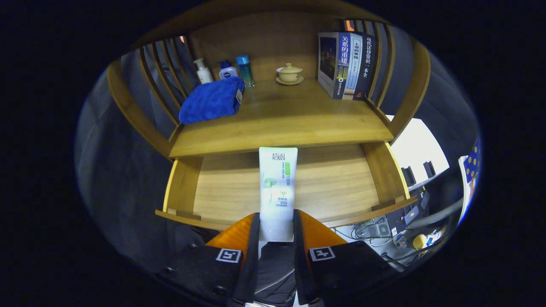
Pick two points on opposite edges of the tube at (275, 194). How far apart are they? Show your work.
True size: about 3.4 cm
Opposite edges: (260, 194), (294, 194)
Apparent size = 294 - 260 = 34 px
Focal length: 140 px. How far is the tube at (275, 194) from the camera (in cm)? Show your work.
Distance = focal length * true size / apparent size = 140 * 3.4 / 34 = 14.0 cm
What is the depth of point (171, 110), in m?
0.277
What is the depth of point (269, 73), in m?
0.435
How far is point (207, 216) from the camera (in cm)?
31.3
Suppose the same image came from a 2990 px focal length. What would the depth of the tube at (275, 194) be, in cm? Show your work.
Distance = focal length * true size / apparent size = 2990 * 3.4 / 34 = 299.0 cm
